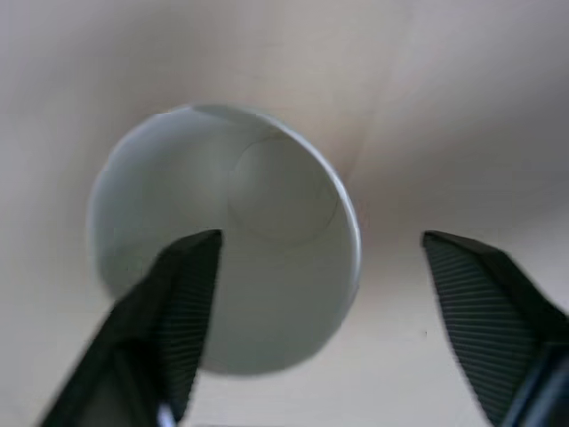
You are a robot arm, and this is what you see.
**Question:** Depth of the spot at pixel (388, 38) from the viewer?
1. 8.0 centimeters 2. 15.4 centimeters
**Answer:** 2. 15.4 centimeters

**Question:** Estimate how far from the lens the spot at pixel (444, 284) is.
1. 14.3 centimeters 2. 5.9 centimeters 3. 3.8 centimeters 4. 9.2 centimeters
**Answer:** 4. 9.2 centimeters

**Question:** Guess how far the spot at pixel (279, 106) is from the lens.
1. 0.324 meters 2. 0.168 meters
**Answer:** 2. 0.168 meters

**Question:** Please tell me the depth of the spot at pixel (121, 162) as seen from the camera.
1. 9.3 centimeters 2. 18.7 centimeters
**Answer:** 1. 9.3 centimeters

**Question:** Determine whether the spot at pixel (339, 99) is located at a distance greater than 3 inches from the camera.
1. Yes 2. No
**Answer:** 1. Yes

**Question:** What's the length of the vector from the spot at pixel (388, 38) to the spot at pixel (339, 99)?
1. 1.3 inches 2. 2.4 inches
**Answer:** 1. 1.3 inches

